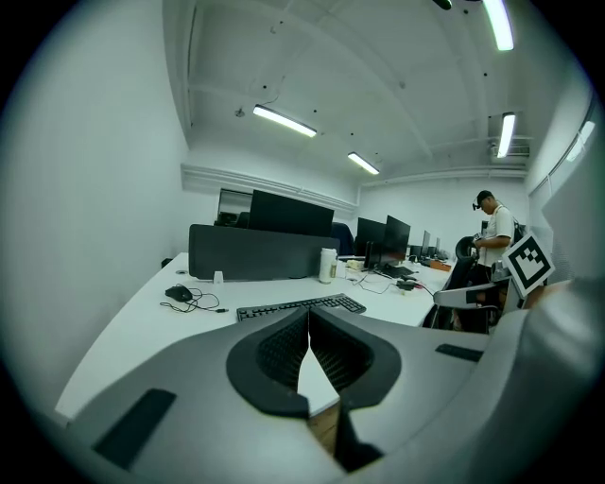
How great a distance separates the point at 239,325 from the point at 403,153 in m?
4.883

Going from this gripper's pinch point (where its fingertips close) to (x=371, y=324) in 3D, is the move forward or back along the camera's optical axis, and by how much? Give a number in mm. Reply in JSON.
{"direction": "back", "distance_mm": 38}

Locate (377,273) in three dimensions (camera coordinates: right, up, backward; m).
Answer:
(0.600, -0.293, -1.090)

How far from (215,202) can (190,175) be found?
879 mm

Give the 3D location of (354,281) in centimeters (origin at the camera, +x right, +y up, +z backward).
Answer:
(32.1, -27.7, -87.2)

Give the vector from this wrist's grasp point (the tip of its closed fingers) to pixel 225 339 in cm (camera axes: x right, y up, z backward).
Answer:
(-4.8, 0.2, 5.2)

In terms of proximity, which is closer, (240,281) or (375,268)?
(240,281)

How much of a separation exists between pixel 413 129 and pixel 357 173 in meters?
2.467

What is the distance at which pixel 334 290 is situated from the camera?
0.692 meters

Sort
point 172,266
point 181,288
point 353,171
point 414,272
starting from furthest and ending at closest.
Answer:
point 353,171 > point 414,272 > point 172,266 > point 181,288

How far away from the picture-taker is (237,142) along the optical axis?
286.8 centimetres

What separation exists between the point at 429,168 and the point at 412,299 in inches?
180.27

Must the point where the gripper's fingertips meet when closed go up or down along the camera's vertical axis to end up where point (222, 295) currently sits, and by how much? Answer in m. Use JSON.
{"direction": "down", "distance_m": 0.166}

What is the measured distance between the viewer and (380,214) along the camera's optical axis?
169.23 inches

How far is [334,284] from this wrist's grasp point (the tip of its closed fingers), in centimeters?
72.9

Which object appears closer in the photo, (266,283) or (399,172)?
(266,283)

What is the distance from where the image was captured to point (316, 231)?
1015mm

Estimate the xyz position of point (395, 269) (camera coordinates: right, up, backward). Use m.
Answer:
(0.825, -0.289, -1.162)

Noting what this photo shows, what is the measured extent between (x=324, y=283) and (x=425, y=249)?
191.5cm

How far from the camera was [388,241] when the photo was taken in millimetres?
1015

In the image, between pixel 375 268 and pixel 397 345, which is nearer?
pixel 397 345

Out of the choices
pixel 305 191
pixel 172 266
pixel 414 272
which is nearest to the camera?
pixel 172 266

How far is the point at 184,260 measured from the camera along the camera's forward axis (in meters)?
0.786

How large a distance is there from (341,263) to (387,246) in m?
0.491

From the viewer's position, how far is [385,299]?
618 millimetres

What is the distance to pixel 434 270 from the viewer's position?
51.77 inches

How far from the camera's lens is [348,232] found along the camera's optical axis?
203.8cm
